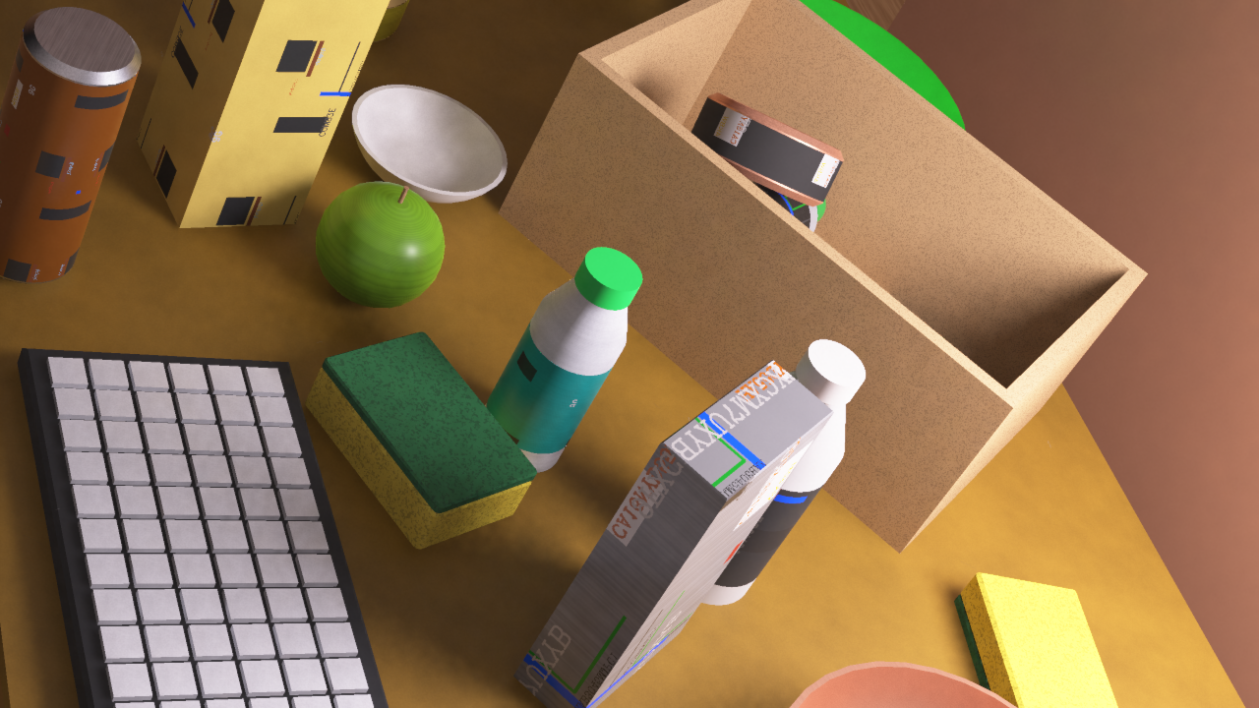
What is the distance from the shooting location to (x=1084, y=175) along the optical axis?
1471mm

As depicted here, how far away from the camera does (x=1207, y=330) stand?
135.6 centimetres

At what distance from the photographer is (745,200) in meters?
1.090

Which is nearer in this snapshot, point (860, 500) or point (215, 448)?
point (215, 448)

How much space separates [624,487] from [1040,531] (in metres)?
0.270

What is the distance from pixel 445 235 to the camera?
1152 millimetres

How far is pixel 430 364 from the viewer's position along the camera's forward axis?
1021mm

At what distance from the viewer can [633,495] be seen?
2.836 ft

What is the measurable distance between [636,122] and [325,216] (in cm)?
17.7

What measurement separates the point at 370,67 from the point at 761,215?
286 mm

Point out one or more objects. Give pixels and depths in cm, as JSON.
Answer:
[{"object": "bottle", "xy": [566, 356], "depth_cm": 99.3}]

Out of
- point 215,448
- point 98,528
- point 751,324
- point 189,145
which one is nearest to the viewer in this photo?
point 98,528

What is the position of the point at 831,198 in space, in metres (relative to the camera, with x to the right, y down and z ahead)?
(0.126, -0.097, 1.288)

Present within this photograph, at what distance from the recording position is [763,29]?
1268 millimetres

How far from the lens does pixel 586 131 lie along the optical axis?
113.0cm

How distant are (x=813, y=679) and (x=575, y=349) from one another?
0.206 m

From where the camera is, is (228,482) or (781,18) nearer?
(228,482)

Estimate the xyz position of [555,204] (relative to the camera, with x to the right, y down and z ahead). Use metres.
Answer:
(-0.042, -0.085, 1.161)
